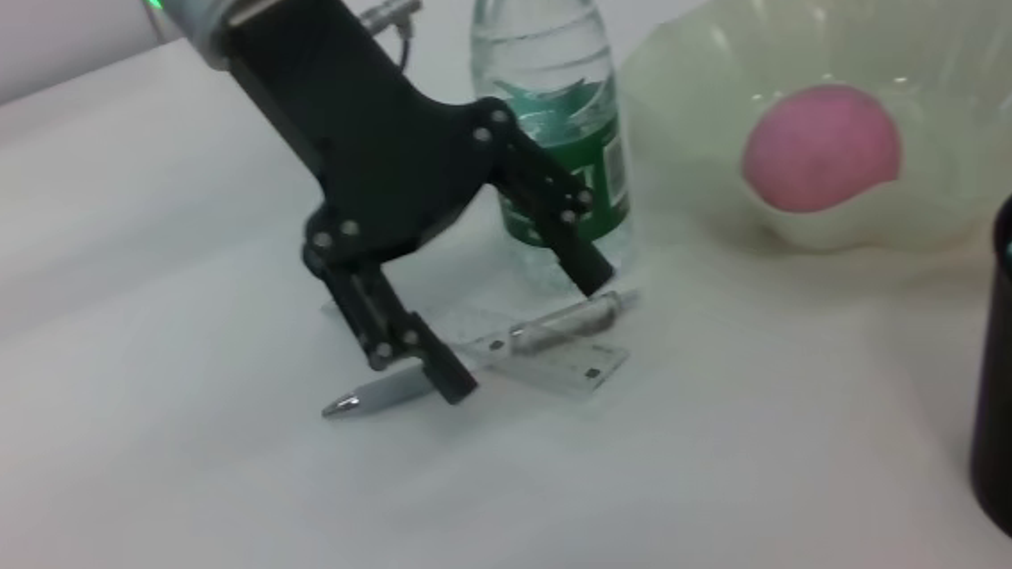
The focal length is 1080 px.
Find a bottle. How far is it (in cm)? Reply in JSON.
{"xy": [548, 82], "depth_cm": 44.1}
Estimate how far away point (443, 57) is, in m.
0.720
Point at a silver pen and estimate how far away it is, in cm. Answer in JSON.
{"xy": [370, 396], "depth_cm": 46.6}
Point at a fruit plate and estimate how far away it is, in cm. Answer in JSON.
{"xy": [950, 2], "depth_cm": 54.3}
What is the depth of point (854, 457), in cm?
39.9
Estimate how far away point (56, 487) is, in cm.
47.1
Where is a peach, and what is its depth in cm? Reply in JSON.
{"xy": [821, 148], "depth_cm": 46.4}
